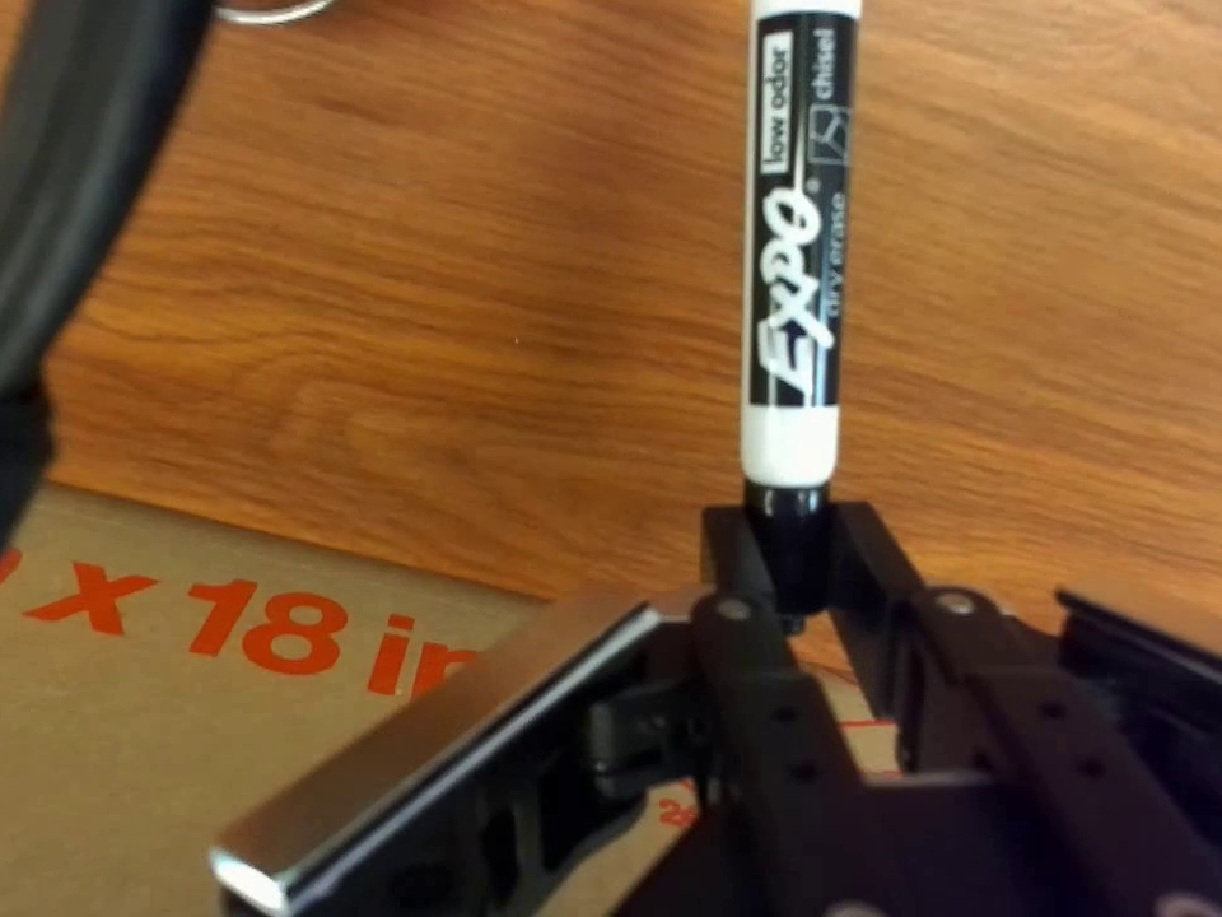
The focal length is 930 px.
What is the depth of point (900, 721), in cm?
13.2
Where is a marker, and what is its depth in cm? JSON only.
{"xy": [800, 71], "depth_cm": 14.6}
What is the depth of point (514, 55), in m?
0.209
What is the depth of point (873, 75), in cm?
21.3
